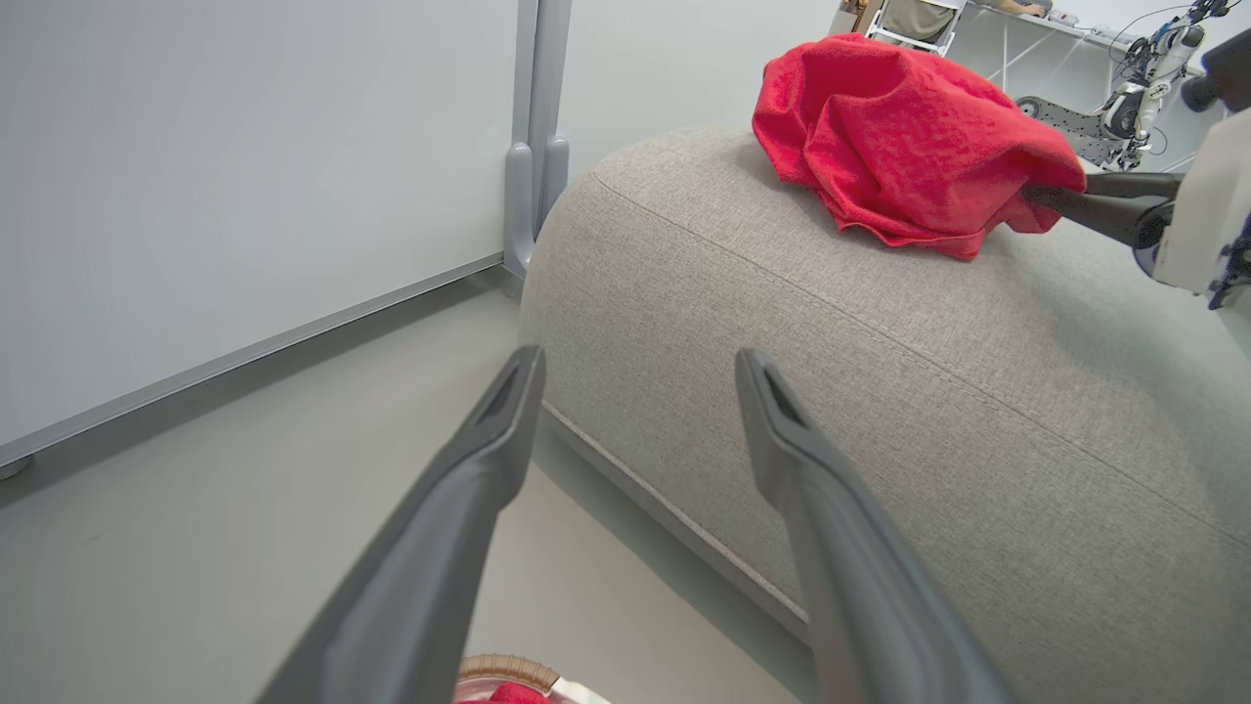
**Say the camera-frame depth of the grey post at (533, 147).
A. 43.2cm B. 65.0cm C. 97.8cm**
B.

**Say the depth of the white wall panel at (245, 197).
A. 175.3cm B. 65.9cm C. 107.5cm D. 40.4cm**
D.

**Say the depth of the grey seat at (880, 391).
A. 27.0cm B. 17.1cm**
A.

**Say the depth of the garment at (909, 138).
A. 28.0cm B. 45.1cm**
A.

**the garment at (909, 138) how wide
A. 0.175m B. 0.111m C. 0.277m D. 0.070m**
A.

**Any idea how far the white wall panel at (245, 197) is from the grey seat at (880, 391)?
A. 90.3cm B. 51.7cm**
B.

